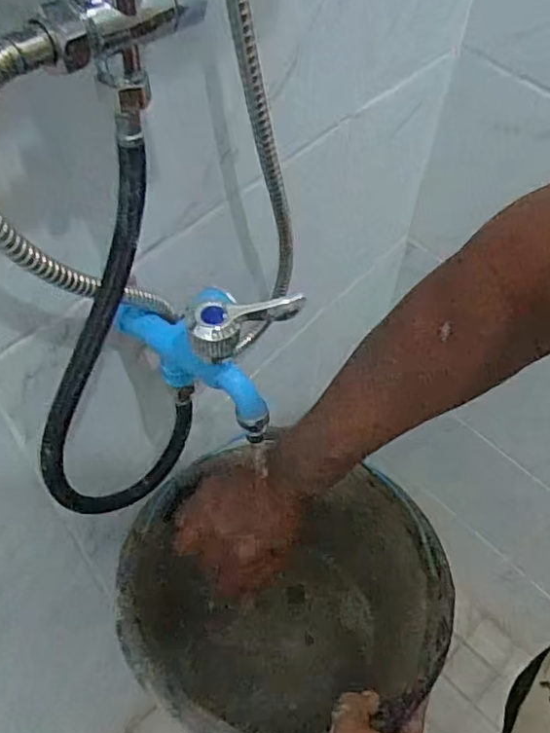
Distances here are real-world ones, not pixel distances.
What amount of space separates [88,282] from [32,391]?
10.6cm

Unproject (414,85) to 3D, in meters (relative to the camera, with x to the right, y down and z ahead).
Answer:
(0.132, -0.264, 0.595)

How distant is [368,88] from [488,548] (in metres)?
0.756

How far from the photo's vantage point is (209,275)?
0.473m

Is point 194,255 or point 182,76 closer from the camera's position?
point 182,76

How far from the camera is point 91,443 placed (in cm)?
52.7

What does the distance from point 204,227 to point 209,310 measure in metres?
0.111

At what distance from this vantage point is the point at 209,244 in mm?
457

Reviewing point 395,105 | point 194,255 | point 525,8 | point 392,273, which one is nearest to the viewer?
point 194,255

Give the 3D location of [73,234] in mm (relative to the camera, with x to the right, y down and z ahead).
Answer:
(-116, -75, 363)

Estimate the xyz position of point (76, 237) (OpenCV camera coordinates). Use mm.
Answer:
(-115, -74, 365)

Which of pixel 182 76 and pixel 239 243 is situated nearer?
pixel 182 76

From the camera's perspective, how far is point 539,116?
0.597m

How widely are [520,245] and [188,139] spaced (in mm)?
215

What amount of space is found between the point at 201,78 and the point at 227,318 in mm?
142

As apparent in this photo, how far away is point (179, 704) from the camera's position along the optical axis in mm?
413

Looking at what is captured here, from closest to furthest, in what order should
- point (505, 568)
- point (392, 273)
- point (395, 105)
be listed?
point (395, 105)
point (392, 273)
point (505, 568)

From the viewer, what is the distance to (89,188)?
0.352 meters

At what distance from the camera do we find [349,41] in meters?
0.535

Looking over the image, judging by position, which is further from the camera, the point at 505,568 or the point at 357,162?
the point at 505,568

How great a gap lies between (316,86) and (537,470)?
57.7 cm

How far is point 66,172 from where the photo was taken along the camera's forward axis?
0.341m

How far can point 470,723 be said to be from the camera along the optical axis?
975 mm
